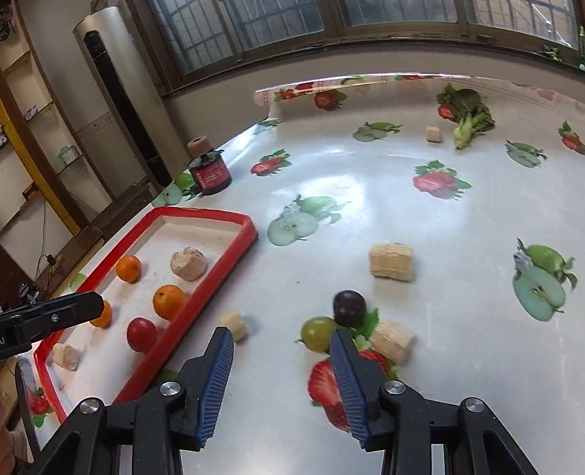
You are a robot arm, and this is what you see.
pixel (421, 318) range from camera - 19 cm
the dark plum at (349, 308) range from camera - 20 cm
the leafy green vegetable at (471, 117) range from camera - 38 cm
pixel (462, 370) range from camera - 15 cm
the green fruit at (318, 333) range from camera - 19 cm
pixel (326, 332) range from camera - 19 cm
